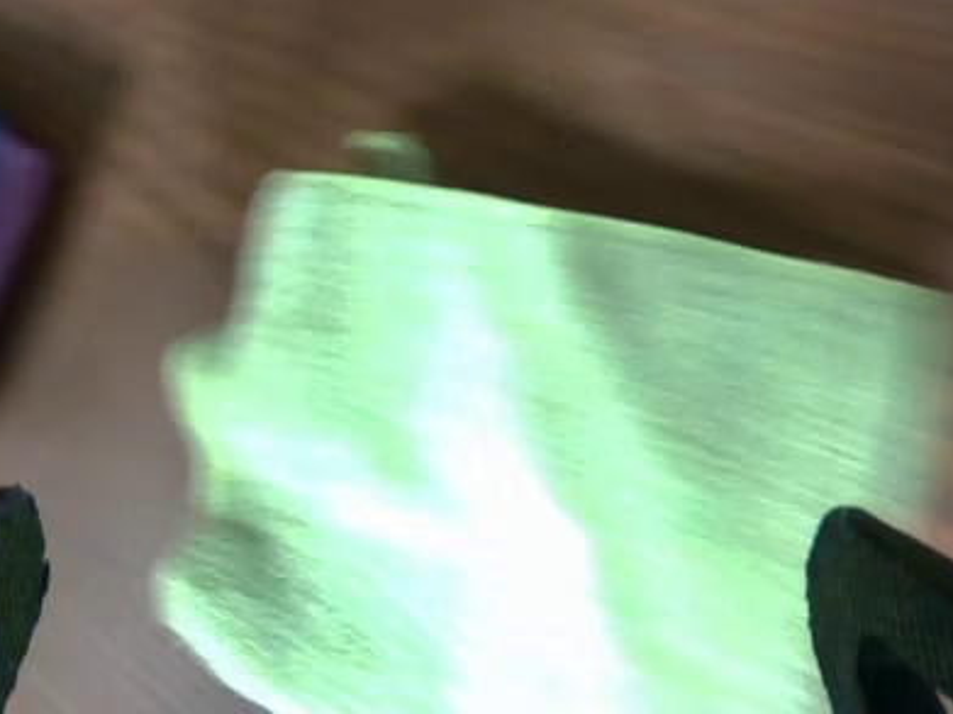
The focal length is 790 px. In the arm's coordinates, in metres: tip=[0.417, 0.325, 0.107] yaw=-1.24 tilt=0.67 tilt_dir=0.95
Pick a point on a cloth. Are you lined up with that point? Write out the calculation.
Cloth: pixel (539, 410)
Spot straight below the gripper: (575, 475)
Gap right in the image: about -0.006 m
Gap up in the image: about 0.013 m
Image right, in the arm's axes = (cos(yaw), sin(yaw)) = (cos(-1.24), sin(-1.24)) = (0.325, -0.946)
Image up, in the arm's axes = (-sin(yaw), cos(yaw)) = (0.946, 0.325)
Move = gap right * image right + gap up * image up = -0.006 * (0.325, -0.946) + 0.013 * (0.946, 0.325) = (0.010, 0.010) m
Goal = tip + move = (0.417, 0.325) + (0.010, 0.010) = (0.427, 0.335) m
Distance to move = sqrt(0.010^2 + 0.010^2) = 0.014 m
Lined up (within 0.02 m)? 0.014 < 0.02, so yes
